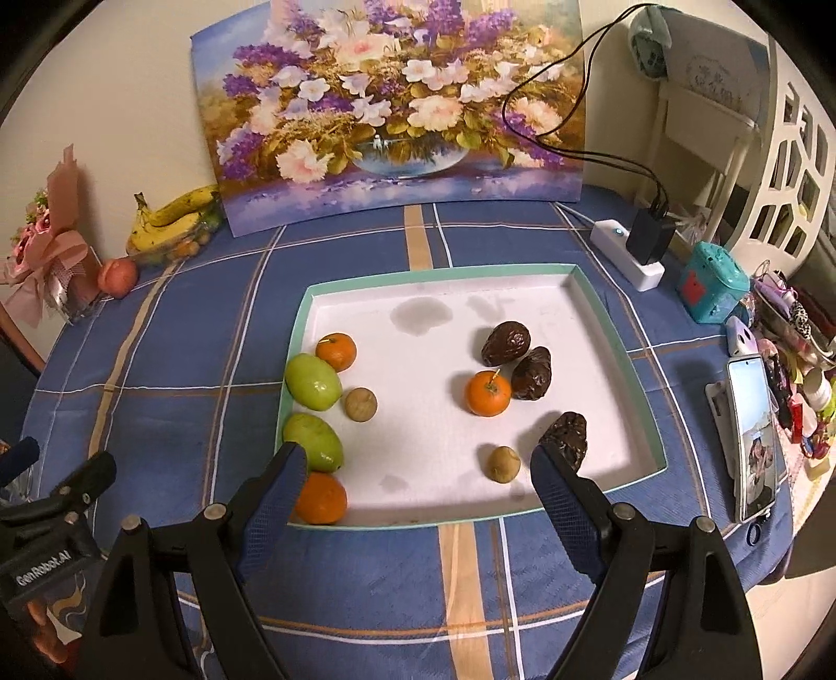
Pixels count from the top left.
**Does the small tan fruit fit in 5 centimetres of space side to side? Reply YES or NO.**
YES

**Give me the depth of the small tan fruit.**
About 23.8 centimetres

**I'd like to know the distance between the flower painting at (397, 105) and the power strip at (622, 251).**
About 35.7 centimetres

